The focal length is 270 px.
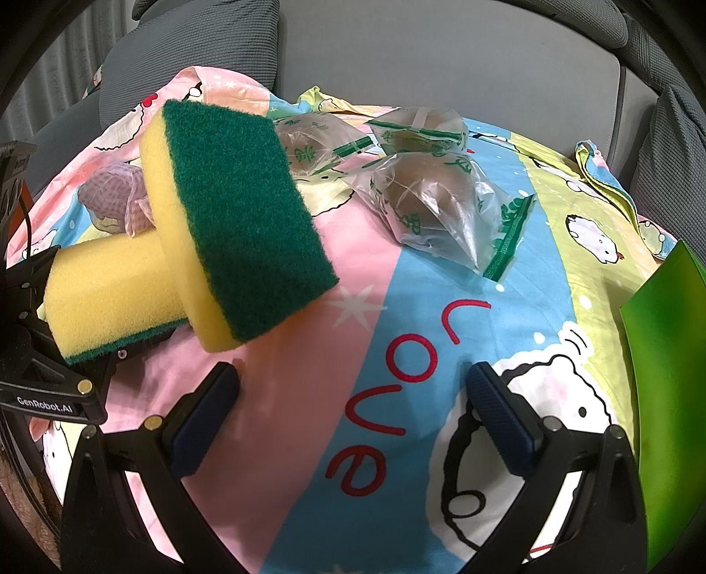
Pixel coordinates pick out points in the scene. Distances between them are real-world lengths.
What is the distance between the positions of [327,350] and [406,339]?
0.035m

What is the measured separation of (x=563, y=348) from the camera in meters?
0.111

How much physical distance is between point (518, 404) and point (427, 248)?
0.305 feet

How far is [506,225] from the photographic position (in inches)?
4.90

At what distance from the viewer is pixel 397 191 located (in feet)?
0.420

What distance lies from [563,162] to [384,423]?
1.580 ft

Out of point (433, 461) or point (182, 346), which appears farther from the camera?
point (182, 346)

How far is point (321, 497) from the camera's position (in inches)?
2.92

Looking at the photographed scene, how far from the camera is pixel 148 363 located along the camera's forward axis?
0.345 feet

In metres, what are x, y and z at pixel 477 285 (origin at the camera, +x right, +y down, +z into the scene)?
(0.067, -0.002, 0.138)

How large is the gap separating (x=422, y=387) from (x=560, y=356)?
80mm

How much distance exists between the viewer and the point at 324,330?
120 millimetres

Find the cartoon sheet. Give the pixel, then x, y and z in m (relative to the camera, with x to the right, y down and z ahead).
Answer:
[397,309], at (0.020, 0.010, 0.128)

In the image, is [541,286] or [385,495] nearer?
[385,495]

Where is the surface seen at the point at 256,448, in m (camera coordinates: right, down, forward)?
(-0.037, 0.061, 0.085)

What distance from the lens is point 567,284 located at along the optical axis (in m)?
0.142

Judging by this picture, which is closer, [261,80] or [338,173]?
[338,173]

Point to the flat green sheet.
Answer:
(671, 398)

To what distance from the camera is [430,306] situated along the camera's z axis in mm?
129
